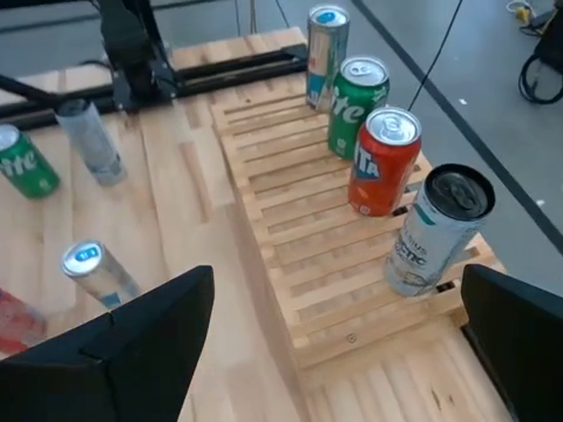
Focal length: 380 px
The distance between the lens and the spot at pixel [242, 184] is 49.5 cm.
From where the picture was taken, the spot at pixel [92, 199] is about 69.9 cm away.
Along the camera's viewing axis, the spot at pixel [140, 311] is 7.8 cm out.
The distance separating the spot at pixel [115, 230] and the spot at pixel [92, 199] is roughly 8.6 cm.
The spot at pixel [488, 68] appears at a camera distance of 222.5 cm.
From the spot at pixel [364, 305] to the spot at pixel [140, 311] it is 34.9 cm.
For the spot at pixel [364, 305] versus the spot at pixel [277, 348], the deeper object is the spot at pixel [277, 348].
The spot at pixel [115, 230] appears at a camera distance of 66.0 cm.
